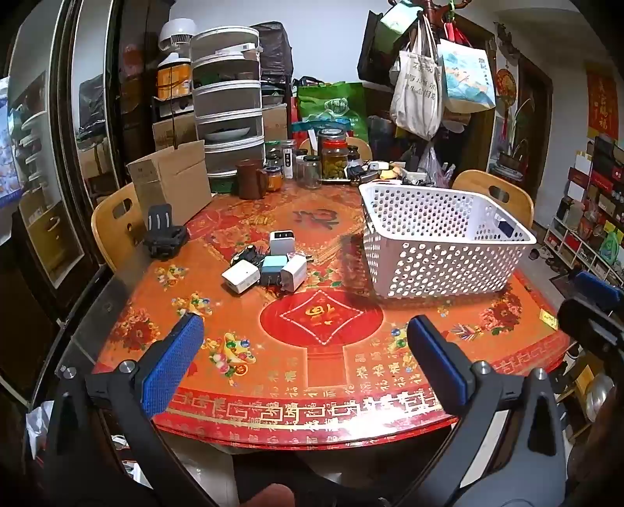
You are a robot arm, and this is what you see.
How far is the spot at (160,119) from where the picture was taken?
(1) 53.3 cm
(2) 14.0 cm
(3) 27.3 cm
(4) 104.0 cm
4
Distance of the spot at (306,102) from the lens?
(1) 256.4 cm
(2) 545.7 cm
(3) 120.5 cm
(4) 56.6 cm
3
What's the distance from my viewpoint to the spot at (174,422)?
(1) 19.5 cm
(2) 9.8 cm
1
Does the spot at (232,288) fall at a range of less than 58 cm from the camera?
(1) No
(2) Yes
2
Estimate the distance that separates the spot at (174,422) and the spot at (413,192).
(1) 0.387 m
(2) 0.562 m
2
